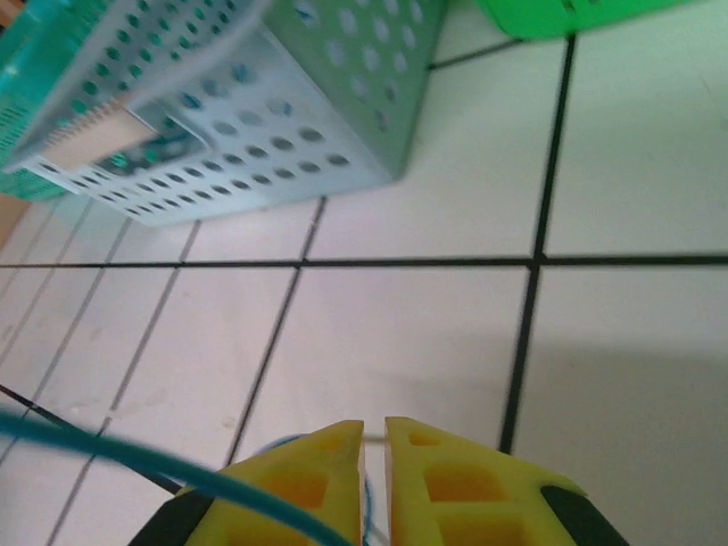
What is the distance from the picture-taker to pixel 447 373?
13.3 centimetres

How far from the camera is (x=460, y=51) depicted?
7.78 inches

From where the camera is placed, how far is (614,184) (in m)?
0.130

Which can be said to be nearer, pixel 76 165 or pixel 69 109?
pixel 76 165

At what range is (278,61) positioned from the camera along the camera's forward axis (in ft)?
0.416

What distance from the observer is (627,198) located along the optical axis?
4.95 inches

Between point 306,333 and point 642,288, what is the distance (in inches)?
4.43

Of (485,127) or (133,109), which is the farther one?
(485,127)

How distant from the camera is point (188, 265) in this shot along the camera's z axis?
25.0cm

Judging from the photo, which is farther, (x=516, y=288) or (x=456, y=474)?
(x=516, y=288)

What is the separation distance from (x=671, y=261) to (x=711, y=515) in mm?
57

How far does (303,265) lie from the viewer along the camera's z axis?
19.4 centimetres

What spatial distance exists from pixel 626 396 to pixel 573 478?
2.3 cm

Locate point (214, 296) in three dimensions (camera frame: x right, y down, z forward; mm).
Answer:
(-74, 9, 221)

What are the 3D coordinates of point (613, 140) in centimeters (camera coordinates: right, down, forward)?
(7.6, -4.2, 13.6)

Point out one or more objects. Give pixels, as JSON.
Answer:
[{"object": "blue cable", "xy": [115, 449]}]

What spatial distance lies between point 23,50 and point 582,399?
314 millimetres

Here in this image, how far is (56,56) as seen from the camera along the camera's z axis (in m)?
0.256
